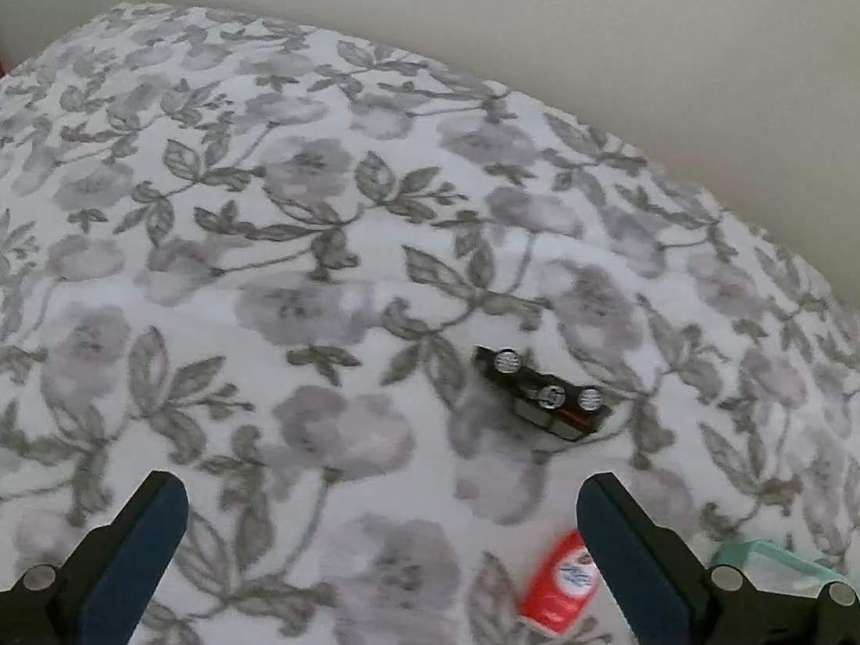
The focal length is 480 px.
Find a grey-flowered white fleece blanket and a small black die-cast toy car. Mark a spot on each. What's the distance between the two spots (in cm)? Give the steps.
Grey-flowered white fleece blanket: at (231, 251), depth: about 27.9 cm
Small black die-cast toy car: at (557, 406), depth: about 21.1 cm
Offset in the image plane: about 19.2 cm
Depth offset = 27.9 - 21.1 = 6.8 cm
Distance = sqrt(offset in the image plane^2 + depth offset^2) = sqrt(19.2^2 + 6.8^2) = 20.4 cm
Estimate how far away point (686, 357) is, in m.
0.252
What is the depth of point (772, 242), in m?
0.313
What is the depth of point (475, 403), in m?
0.239
